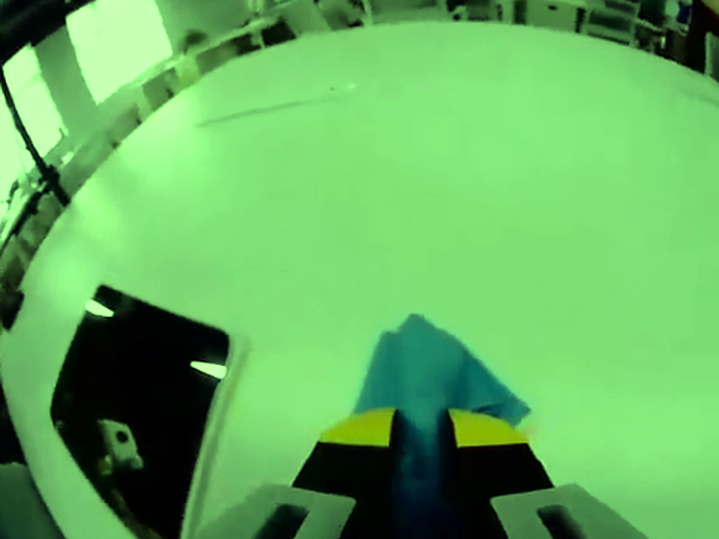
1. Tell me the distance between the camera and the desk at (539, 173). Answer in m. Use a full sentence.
From the viewpoint of this photo, the desk at (539, 173) is 0.209 m away.
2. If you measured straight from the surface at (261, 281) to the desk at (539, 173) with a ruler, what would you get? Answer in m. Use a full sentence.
The straight-line distance between the surface at (261, 281) and the desk at (539, 173) is 0.219 m.
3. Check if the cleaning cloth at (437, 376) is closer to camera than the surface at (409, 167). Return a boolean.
True
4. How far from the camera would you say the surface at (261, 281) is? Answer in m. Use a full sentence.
Seen from the camera, the surface at (261, 281) lies at a depth of 0.202 m.
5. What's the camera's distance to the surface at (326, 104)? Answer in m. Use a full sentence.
The surface at (326, 104) has a depth from the camera of 0.367 m.
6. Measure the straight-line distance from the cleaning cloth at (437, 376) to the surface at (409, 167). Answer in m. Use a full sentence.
The direct distance between the cleaning cloth at (437, 376) and the surface at (409, 167) works out to 0.179 m.
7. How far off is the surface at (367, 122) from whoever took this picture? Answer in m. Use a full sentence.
The z-distance from the camera to the surface at (367, 122) is 0.308 m.
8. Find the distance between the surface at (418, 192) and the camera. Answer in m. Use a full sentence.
From the lens, the surface at (418, 192) is about 0.221 m away.
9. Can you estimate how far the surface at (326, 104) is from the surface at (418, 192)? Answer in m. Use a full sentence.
As the crow flies, the surface at (418, 192) to the surface at (326, 104) is 0.231 m.
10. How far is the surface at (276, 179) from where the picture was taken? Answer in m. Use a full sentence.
The surface at (276, 179) has a depth from the camera of 0.275 m.
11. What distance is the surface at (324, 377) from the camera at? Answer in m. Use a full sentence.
Along the camera's viewing axis, the surface at (324, 377) is 0.153 m out.
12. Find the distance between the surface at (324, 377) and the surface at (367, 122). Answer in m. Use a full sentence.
As the crow flies, the surface at (324, 377) to the surface at (367, 122) is 0.261 m.
